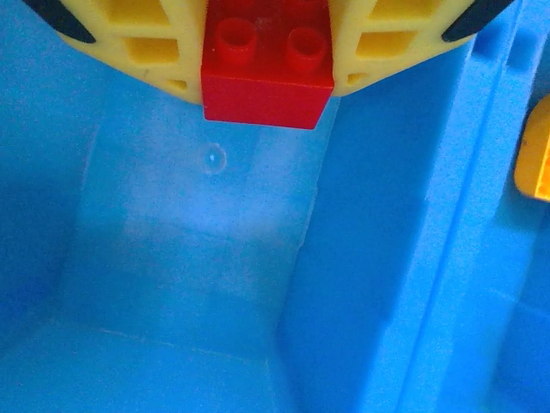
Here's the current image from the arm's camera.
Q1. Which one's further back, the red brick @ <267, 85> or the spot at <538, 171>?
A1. The spot at <538, 171>

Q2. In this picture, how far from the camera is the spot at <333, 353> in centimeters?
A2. 12.3 cm

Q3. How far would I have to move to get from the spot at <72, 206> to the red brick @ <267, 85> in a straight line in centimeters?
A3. 15.0 cm

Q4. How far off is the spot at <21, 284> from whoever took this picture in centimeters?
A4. 15.0 cm

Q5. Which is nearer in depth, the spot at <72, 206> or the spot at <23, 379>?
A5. The spot at <23, 379>

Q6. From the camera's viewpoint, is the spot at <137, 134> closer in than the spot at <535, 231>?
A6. Yep

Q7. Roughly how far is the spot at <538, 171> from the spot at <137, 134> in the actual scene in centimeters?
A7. 22.6 cm

